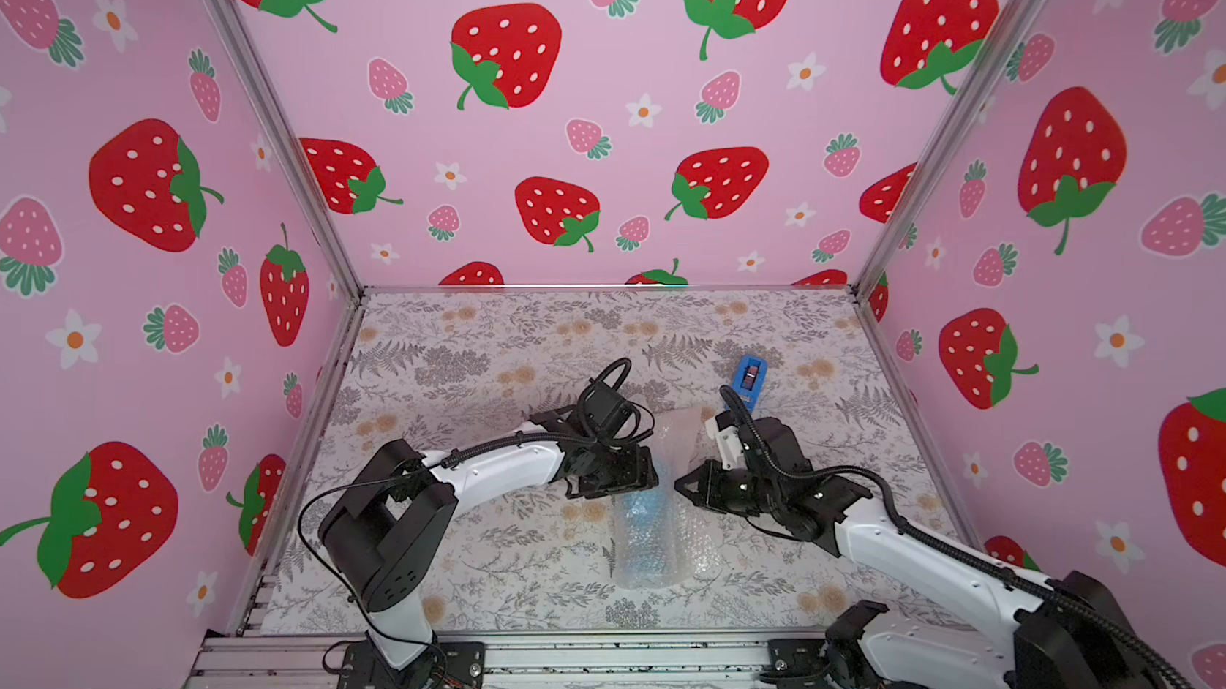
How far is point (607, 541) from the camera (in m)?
0.876
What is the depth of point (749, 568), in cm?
84.7
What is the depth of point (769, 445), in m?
0.653
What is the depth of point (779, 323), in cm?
118.6
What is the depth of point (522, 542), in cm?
87.6
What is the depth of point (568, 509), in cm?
91.3
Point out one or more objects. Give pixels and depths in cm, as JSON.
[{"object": "aluminium rail frame", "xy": [562, 668], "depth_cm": 77.0}]
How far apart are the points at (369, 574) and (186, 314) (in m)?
0.527
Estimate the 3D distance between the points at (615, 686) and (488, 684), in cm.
17.8
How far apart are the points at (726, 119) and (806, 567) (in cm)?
77.3
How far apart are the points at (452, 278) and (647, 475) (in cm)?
70.9
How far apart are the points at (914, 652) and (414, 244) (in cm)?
109.6
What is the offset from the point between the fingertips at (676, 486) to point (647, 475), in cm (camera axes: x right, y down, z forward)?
-5.3, -3.1, -5.5
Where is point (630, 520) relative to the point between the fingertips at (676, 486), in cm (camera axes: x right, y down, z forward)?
-7.5, 4.5, -2.5
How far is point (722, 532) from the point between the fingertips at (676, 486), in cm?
12.9
